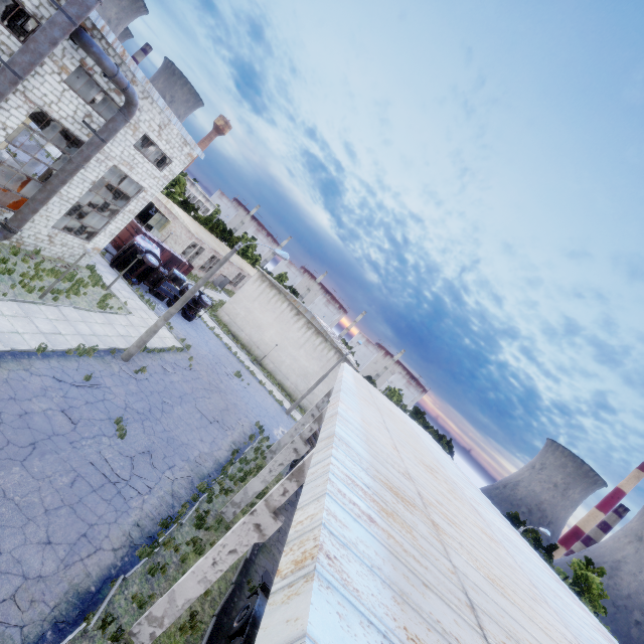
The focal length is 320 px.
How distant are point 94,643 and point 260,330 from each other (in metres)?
31.8

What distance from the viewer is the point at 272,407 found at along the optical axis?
100.0 ft

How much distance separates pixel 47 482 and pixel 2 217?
14.2 metres

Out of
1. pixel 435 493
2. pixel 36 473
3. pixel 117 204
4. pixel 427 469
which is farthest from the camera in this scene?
pixel 117 204

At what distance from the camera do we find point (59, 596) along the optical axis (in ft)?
25.6

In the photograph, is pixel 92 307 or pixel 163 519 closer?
pixel 163 519

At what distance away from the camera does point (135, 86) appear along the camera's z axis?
1602cm

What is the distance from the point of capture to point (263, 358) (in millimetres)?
37500

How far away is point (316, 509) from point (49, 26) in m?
17.8

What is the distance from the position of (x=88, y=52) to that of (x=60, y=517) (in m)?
17.0

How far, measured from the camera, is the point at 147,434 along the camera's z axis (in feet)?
47.5

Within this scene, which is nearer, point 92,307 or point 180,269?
point 92,307

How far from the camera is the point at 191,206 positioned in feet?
208

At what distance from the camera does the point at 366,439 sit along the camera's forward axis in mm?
5574

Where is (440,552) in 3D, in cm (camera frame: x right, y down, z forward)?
(124, 242, 337)

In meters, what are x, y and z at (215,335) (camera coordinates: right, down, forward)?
(-11.11, 1.42, 33.69)

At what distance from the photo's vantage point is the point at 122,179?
22203 mm

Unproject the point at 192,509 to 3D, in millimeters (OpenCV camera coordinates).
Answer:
(-5208, 7558, 12969)

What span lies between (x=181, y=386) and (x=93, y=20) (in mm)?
17617

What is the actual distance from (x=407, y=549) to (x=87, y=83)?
72.3 meters

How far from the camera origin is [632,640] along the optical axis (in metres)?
76.8

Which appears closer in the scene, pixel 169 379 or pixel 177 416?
pixel 177 416

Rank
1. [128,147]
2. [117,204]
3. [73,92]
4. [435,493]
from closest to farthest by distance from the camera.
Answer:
[435,493] → [73,92] → [128,147] → [117,204]
